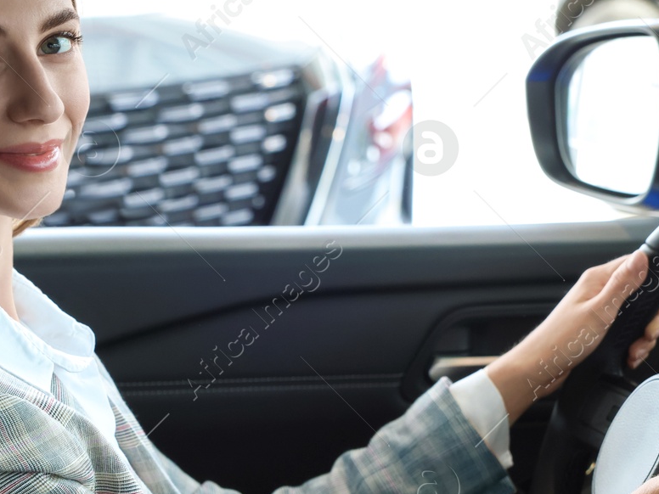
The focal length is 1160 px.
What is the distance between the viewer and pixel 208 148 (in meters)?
3.16

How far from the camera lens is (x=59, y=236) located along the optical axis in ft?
5.64

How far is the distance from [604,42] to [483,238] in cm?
32

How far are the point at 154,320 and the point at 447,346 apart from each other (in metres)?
0.43

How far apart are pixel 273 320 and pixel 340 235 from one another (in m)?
0.16

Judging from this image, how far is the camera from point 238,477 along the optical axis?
1672mm

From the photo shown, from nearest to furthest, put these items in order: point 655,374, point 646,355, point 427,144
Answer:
point 655,374 < point 646,355 < point 427,144

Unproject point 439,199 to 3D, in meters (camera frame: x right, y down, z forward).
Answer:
(0.25, -0.11, 2.69)

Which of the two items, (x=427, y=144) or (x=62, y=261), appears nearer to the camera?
(x=62, y=261)

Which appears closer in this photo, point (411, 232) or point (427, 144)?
point (411, 232)

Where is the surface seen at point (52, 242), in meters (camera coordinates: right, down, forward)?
(-0.41, -0.01, 1.71)

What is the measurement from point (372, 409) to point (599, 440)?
527mm

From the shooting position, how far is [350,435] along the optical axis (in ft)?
5.58

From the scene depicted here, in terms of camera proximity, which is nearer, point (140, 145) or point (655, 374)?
point (655, 374)

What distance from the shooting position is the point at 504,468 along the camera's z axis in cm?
137

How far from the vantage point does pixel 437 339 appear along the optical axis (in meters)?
1.72

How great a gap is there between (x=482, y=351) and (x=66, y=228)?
0.65 m

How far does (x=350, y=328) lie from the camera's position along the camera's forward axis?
1.71 m

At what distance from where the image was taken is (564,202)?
2.14 meters

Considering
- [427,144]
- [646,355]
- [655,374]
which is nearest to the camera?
[655,374]

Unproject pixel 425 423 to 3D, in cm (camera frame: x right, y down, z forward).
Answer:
(11, 21, 137)

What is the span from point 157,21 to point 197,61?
155 mm

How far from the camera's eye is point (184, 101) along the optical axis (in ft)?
10.2
